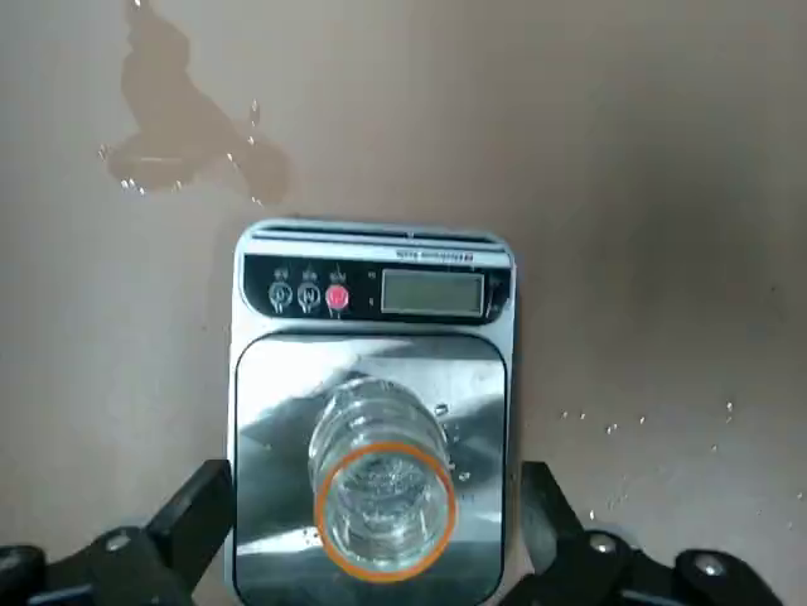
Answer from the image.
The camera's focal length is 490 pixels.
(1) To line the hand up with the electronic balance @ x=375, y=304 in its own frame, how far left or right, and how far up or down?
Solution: 0.9 cm to the left, 4.0 cm up.
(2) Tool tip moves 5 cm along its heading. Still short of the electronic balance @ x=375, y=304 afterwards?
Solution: Yep.
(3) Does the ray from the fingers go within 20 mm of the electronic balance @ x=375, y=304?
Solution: Nope.
